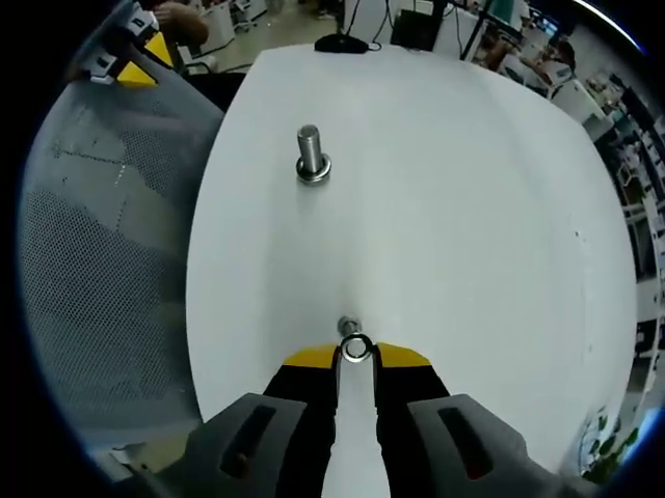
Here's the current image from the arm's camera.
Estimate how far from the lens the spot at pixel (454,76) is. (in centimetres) 32.6
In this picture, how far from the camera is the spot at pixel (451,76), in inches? 12.8
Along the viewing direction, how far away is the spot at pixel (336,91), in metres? 0.279
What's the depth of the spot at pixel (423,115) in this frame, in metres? 0.273
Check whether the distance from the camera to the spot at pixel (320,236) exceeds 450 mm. No
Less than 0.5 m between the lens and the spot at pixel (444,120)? Yes
